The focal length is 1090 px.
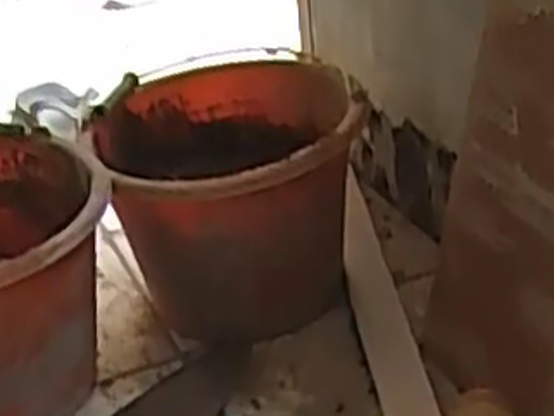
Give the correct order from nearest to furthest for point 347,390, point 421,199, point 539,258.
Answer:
point 539,258, point 347,390, point 421,199

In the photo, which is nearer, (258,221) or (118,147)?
(258,221)

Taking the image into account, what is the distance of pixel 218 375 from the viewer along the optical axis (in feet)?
3.25

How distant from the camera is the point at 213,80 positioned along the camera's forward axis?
117.8cm

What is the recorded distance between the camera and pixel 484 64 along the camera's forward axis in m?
0.92

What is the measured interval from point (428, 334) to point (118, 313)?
329 mm

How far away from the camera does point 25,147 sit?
103.6 centimetres

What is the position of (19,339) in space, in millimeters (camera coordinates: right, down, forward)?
(-206, 105, 869)

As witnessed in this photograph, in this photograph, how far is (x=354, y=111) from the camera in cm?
103.1

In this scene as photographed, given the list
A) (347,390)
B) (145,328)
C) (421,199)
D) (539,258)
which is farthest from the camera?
(421,199)

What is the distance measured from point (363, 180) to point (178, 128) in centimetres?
25.4

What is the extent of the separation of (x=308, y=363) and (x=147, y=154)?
0.36 metres

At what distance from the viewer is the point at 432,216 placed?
47.04 inches

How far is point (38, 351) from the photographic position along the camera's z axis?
0.89 m

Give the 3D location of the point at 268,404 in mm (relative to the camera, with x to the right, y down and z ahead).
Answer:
(-8, 173, 960)

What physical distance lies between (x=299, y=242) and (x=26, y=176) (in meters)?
0.28

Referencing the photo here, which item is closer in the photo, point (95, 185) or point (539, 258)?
point (539, 258)

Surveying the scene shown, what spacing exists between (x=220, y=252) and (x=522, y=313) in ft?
0.94

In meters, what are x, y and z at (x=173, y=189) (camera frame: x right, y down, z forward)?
(-0.089, -0.016, 0.936)

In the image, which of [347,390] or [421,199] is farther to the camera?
[421,199]

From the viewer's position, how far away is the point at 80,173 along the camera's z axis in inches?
38.92

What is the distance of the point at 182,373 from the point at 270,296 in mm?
110

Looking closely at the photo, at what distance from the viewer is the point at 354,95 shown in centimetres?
106.0
